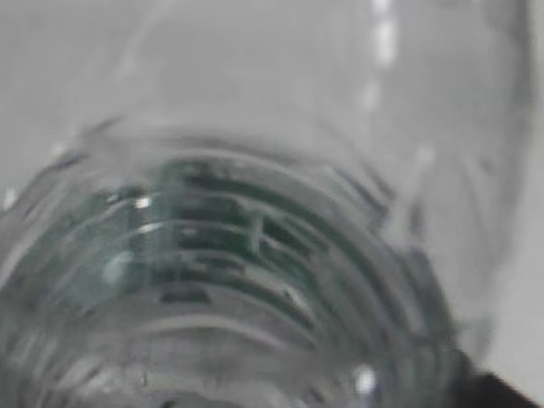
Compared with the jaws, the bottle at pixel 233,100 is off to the right.
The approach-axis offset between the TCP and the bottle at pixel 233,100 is 17cm.
